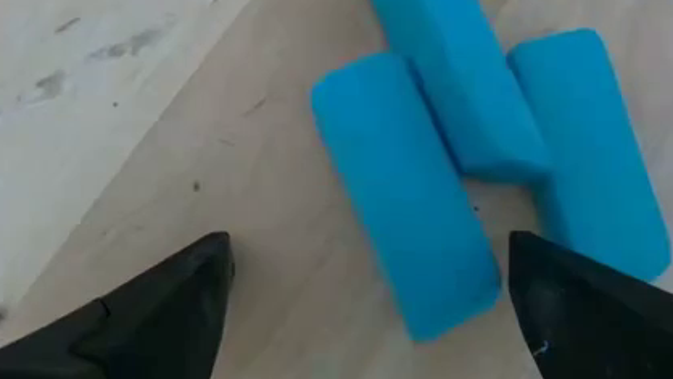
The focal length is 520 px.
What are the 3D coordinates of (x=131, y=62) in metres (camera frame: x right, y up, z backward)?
(-0.045, 0.028, -0.111)

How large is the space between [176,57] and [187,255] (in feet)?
0.151

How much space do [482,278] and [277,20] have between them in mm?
69

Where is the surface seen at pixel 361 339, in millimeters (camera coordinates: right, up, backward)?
(5, -32, -115)

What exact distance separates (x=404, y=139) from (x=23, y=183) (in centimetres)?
8.1

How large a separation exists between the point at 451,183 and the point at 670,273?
6.2 centimetres

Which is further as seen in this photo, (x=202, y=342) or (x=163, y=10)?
(x=163, y=10)

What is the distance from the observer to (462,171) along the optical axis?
0.107 meters

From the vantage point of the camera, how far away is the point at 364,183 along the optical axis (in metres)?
0.101

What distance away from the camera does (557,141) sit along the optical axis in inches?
4.17

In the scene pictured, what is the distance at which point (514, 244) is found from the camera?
4.15 inches

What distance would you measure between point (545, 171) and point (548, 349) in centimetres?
3.3

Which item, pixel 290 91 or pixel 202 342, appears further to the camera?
pixel 290 91

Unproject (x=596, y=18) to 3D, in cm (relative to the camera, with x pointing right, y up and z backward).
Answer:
(6.1, 4.0, -12.2)

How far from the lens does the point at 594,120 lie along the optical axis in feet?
0.350

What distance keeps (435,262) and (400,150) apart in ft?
0.072

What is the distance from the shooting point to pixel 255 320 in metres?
0.113

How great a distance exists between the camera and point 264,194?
11.4 centimetres

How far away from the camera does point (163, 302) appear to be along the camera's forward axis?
7.4 cm

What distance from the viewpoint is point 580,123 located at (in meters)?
0.106
